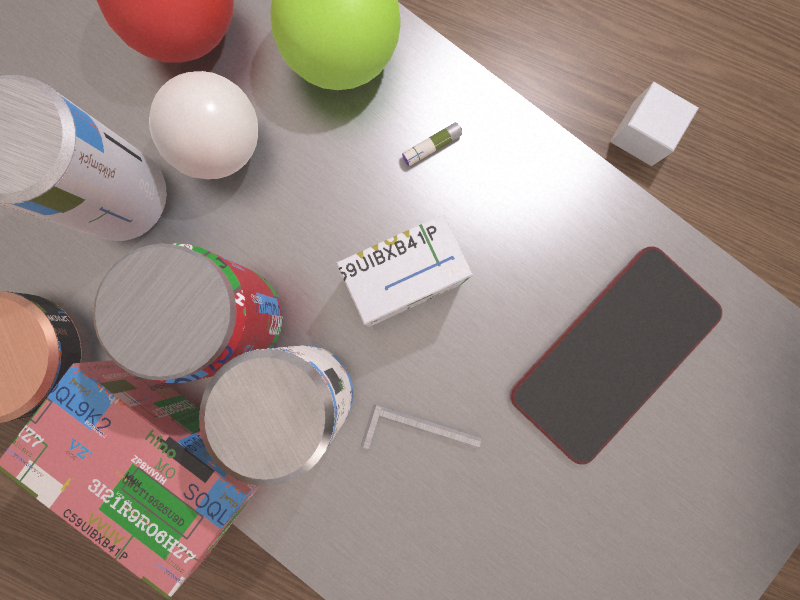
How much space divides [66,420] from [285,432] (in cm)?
14.1

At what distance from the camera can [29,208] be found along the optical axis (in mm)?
299

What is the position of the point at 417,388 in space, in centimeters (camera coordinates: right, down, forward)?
(1.2, 6.1, 39.9)

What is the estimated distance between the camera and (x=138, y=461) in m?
0.323

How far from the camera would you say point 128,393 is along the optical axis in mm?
340

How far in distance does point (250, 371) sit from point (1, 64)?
0.324 meters

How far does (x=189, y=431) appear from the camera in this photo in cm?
35.0

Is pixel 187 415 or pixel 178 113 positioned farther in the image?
pixel 187 415

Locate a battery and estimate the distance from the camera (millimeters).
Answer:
(432, 143), 399 millimeters

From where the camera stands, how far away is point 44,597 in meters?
0.392

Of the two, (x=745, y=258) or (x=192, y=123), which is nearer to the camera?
(x=192, y=123)

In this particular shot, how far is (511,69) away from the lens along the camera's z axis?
1.365 feet

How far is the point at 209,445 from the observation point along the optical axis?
0.277 m

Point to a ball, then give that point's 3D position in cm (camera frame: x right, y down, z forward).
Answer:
[203, 125], at (-11.8, -10.4, 34.5)

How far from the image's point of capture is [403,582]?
39.0 cm

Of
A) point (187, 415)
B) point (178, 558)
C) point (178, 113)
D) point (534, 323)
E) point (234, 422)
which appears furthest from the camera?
point (534, 323)

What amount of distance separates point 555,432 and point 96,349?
321 millimetres

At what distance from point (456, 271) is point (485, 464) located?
14.4cm

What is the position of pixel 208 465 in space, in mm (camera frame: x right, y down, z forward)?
(-108, 93, 324)
